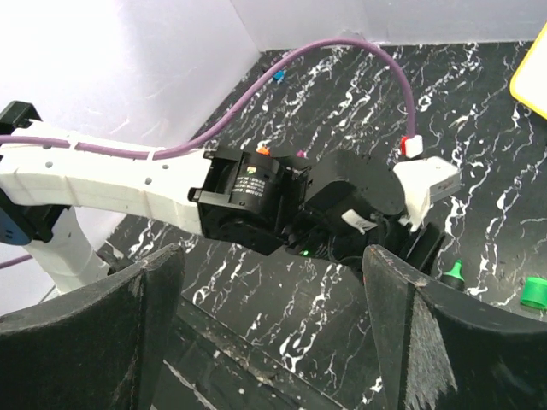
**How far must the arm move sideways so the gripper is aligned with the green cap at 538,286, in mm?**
From here, 290 mm to the right.

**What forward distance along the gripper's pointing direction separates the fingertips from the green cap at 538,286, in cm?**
Approx. 11.4 cm.

